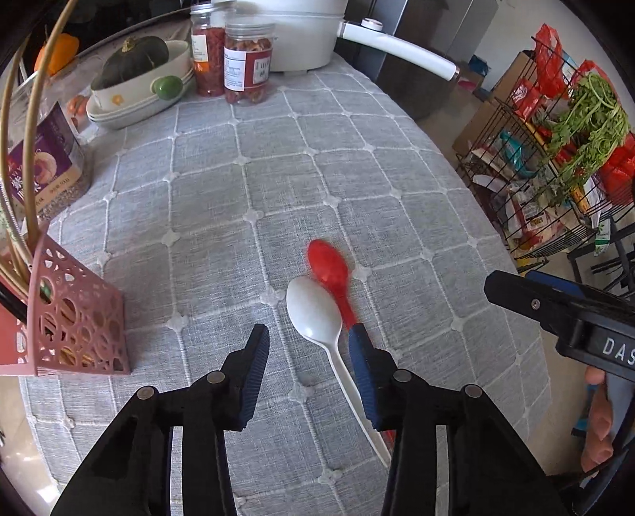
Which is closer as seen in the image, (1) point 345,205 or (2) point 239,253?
(2) point 239,253

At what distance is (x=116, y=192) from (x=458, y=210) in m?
0.377

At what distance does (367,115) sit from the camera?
0.934 ft

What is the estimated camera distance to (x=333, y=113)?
0.899 ft

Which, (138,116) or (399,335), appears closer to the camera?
(399,335)

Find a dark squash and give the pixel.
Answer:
[134, 67]

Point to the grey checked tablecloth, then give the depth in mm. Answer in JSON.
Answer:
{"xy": [246, 178], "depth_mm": 213}

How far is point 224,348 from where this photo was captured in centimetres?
15.5

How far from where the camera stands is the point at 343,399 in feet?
0.501

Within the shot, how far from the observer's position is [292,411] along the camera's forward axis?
0.144 meters

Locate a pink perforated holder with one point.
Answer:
[79,317]

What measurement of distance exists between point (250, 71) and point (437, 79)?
0.876 m

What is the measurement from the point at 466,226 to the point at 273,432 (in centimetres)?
27.5

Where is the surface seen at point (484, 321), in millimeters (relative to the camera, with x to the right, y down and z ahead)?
(170, 52, 189)

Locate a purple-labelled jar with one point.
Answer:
(43,167)

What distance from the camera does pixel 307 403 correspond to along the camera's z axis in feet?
0.484

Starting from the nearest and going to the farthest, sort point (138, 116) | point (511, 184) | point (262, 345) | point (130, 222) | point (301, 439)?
point (262, 345) < point (301, 439) < point (130, 222) < point (138, 116) < point (511, 184)

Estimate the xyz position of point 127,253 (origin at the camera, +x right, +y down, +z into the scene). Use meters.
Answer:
(-0.157, -0.012, 0.166)

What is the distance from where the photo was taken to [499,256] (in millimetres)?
226

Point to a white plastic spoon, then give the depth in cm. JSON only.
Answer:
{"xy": [313, 312], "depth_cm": 16.6}

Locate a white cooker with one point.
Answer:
(301, 31)

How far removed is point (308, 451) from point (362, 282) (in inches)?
5.33

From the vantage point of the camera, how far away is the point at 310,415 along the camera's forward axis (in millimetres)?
144
